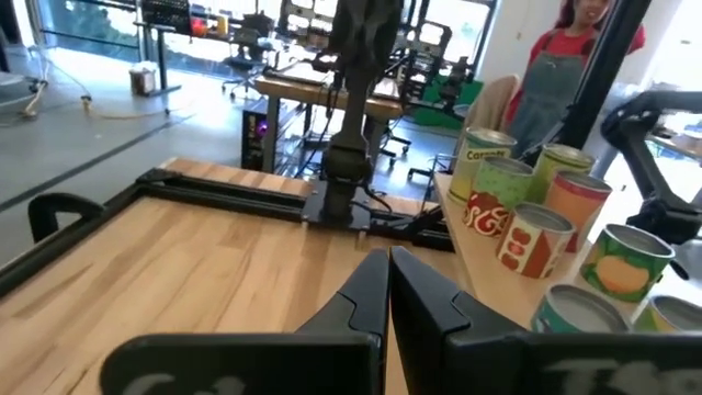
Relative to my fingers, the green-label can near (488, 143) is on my right.
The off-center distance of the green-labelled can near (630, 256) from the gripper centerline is 26 cm right.
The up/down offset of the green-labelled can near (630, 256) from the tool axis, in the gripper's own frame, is 11 cm down.
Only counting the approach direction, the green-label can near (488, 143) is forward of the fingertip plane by 36 cm.
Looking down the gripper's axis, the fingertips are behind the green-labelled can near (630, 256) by 21 cm.
